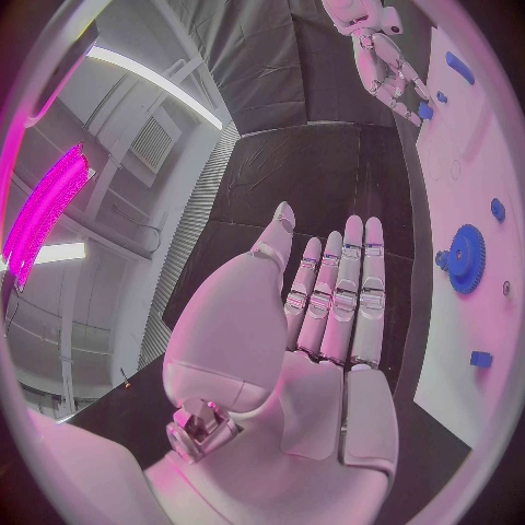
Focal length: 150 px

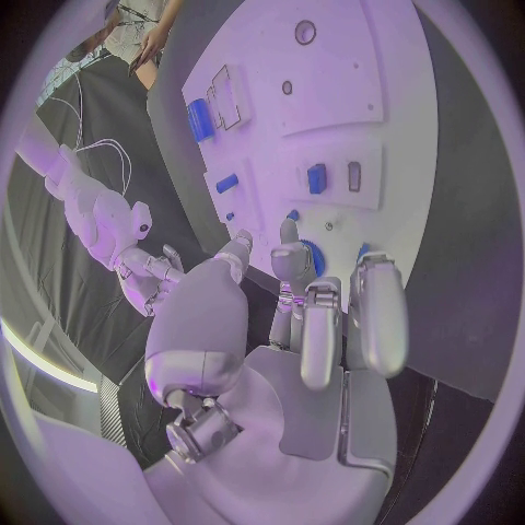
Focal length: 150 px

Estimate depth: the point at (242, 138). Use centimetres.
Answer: 19
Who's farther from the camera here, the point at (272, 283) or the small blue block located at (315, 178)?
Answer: point at (272, 283)
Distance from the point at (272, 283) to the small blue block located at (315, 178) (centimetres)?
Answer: 27
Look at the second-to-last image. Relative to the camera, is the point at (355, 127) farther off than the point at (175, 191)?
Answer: nope
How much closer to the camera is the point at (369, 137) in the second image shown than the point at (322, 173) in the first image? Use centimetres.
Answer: 70
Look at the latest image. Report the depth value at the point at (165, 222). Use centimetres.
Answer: 96
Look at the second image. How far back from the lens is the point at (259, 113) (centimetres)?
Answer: 15
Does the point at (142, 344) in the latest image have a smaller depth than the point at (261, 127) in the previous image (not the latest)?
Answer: yep
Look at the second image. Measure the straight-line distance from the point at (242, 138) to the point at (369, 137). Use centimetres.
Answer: 17
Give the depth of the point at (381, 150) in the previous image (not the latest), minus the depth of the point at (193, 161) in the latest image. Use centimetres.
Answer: 31
